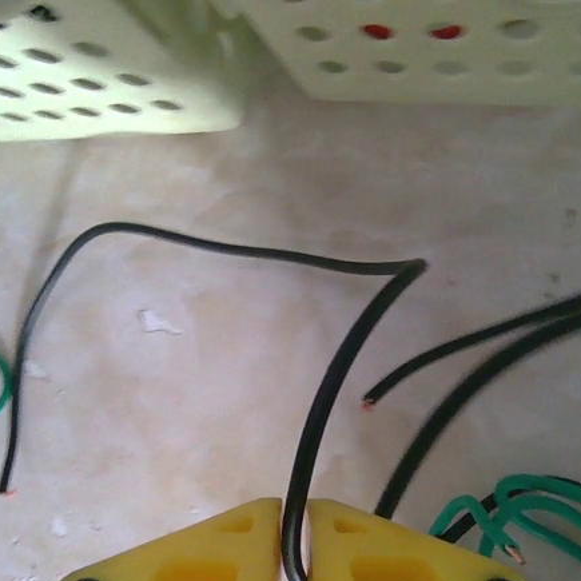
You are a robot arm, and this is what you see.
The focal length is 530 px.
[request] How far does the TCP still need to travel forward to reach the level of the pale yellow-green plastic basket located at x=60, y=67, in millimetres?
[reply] 77 millimetres
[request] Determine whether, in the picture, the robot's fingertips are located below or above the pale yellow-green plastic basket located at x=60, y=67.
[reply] below
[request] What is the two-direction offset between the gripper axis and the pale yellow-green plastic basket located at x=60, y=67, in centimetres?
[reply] left by 5.8 centimetres, then up by 7.4 centimetres
